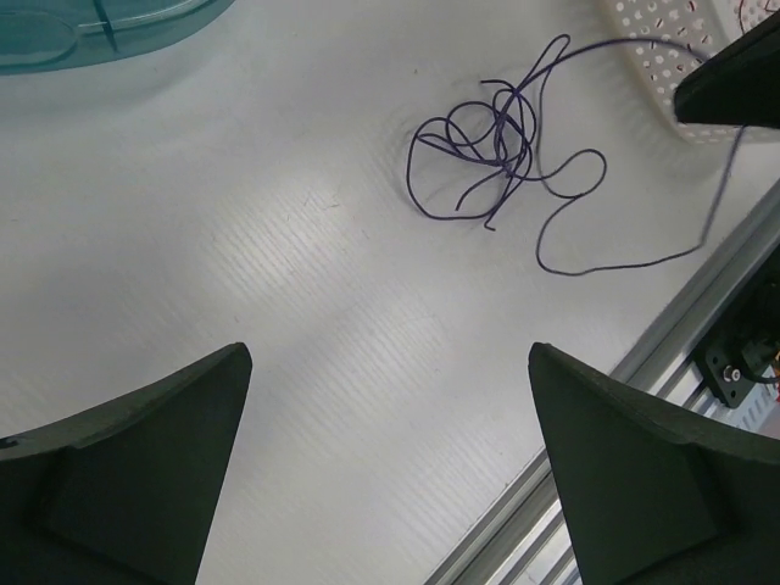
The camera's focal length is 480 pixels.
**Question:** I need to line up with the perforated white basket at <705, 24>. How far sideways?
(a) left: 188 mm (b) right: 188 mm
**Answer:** b

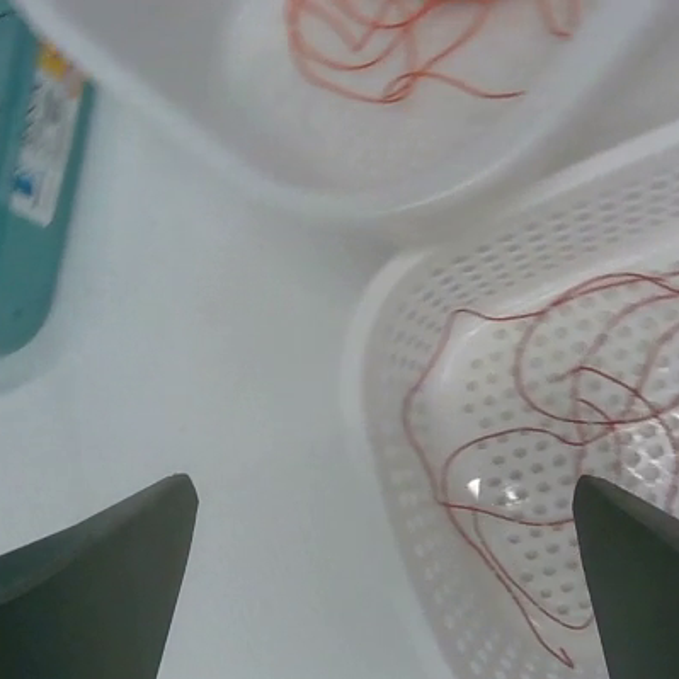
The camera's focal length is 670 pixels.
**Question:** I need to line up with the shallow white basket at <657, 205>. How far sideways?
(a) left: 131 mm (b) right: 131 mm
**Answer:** b

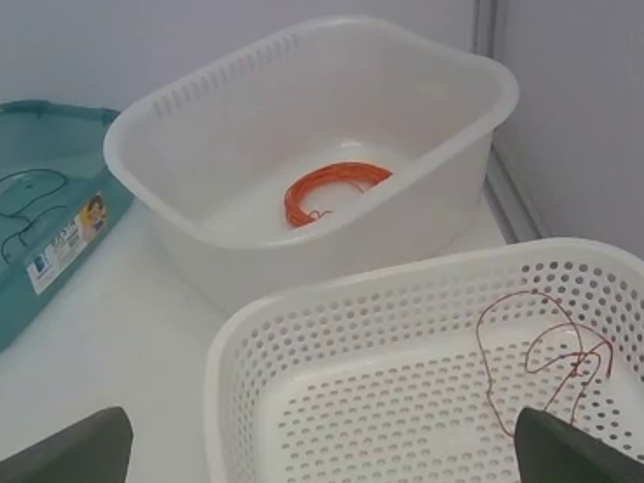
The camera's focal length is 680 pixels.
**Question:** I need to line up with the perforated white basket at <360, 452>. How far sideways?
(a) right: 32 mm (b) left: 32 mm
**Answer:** a

